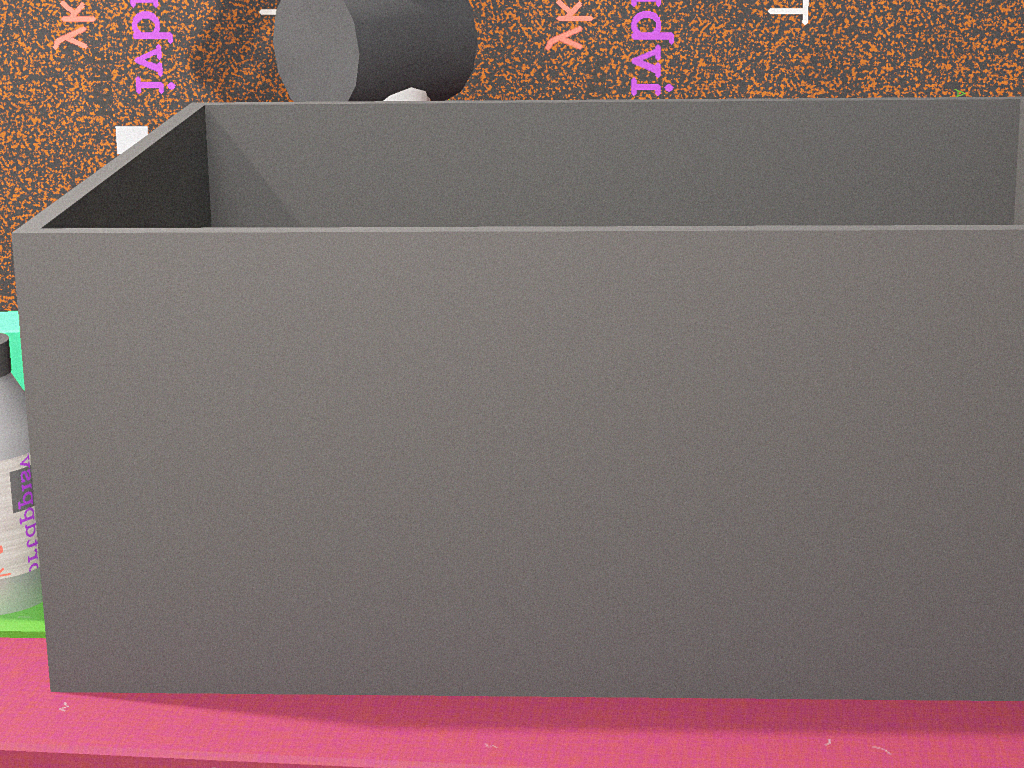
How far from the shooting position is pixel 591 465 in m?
0.706

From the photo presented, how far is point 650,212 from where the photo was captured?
977 millimetres

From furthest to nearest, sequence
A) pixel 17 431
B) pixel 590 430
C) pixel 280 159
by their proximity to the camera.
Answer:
pixel 280 159, pixel 17 431, pixel 590 430

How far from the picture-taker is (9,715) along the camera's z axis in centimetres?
72.4

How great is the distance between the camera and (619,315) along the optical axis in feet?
2.267

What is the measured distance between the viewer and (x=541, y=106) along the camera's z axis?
965mm

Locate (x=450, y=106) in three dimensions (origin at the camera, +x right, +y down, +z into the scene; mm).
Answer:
(-29, -131, 968)

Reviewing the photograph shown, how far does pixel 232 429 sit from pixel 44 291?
0.261 ft

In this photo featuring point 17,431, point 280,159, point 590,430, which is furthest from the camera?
point 280,159

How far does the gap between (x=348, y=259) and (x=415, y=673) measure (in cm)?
15.3

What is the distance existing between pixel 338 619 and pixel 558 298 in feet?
0.466

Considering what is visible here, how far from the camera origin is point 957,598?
713 millimetres

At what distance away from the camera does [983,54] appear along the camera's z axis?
4.444ft

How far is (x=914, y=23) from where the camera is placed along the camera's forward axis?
1.355m

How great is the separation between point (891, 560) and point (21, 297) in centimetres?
31.4

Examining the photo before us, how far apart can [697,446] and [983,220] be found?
326mm

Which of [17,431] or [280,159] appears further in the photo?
[280,159]

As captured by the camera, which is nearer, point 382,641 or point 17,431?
point 382,641

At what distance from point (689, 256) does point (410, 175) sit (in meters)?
0.319

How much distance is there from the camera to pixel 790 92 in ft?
4.521

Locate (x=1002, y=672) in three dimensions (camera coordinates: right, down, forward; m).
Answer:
(0.173, 0.102, 0.720)

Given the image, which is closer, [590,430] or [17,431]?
[590,430]

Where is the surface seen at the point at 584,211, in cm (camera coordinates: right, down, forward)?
(3.5, -8.3, 97.8)
